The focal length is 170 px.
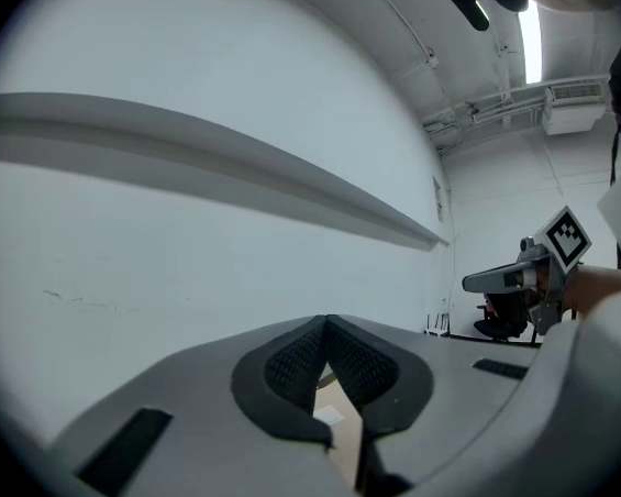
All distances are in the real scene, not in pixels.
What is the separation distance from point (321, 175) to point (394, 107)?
4.063 feet

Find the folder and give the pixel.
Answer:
(341, 418)

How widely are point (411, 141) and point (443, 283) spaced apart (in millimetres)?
1889

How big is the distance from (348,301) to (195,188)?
0.80 meters

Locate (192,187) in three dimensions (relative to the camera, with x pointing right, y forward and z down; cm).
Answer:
(-35.7, 42.9, -17.6)

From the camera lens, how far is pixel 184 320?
413mm

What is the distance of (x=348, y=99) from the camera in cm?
63.6

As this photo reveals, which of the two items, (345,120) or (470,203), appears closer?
(345,120)

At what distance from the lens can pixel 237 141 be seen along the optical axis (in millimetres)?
392

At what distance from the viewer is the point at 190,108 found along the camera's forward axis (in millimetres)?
276

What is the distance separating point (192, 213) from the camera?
434mm

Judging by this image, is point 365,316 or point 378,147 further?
point 365,316

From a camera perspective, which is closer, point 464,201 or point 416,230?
point 416,230

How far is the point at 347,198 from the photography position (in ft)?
2.51

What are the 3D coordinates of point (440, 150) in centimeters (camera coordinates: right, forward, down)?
(221.1, 207.0, -167.4)

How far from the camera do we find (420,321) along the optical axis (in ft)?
4.99

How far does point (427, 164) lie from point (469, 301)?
1991 mm

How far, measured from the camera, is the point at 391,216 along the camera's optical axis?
971 mm
